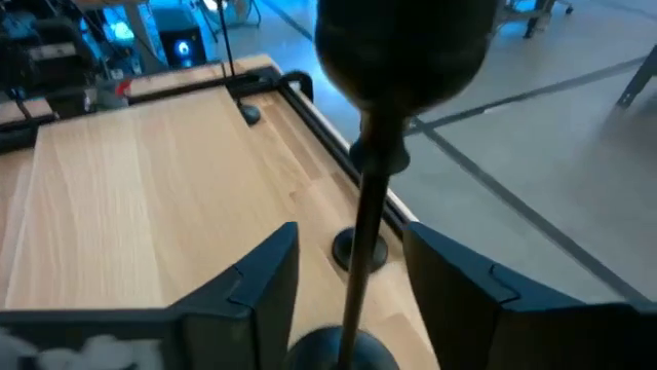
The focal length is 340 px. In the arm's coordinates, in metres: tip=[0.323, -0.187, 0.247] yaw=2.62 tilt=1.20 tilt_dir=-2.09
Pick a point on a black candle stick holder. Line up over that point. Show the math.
Black candle stick holder: at (361, 222)
Where the gripper would land: (351, 356)
Offset right in the image: about -0.002 m
Offset up in the image: about -0.015 m, ignoring height (the point only appears above the landing spot because of the viewpoint)
Image right, in the arm's axes = (cos(yaw), sin(yaw)) = (cos(2.62), sin(2.62)) = (-0.867, 0.498)
Image up, in the arm's axes = (-sin(yaw), cos(yaw)) = (-0.498, -0.867)
Move = offset right * image right + offset up * image up = -0.002 * (-0.867, 0.498) + (-0.015) * (-0.498, -0.867) = (0.009, 0.012) m
Target = tip + move = (0.323, -0.187) + (0.009, 0.012) = (0.332, -0.175) m
Distance to move = sqrt(0.009^2 + 0.012^2) = 0.015 m
Lined up to begin with (within 0.02 m)? 0.015 < 0.02, so yes
